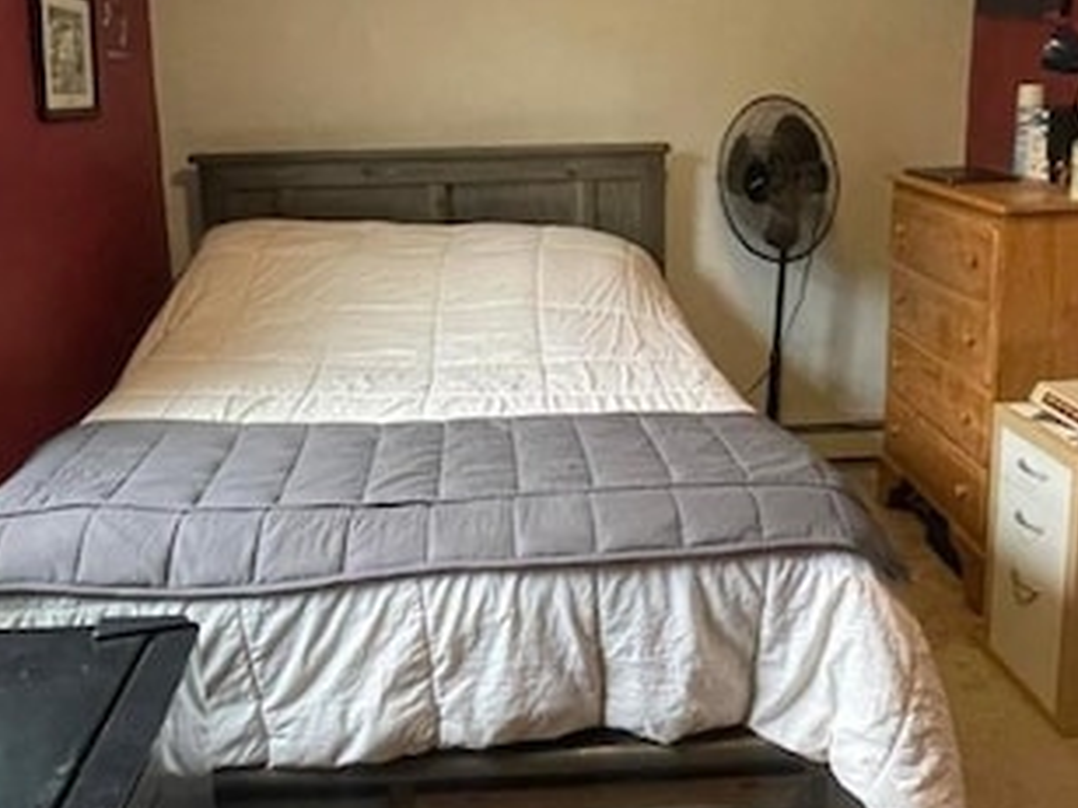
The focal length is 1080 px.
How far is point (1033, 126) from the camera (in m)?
2.967
